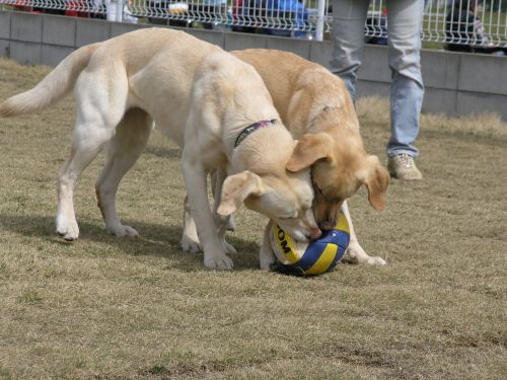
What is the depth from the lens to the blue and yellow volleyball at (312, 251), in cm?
939.3
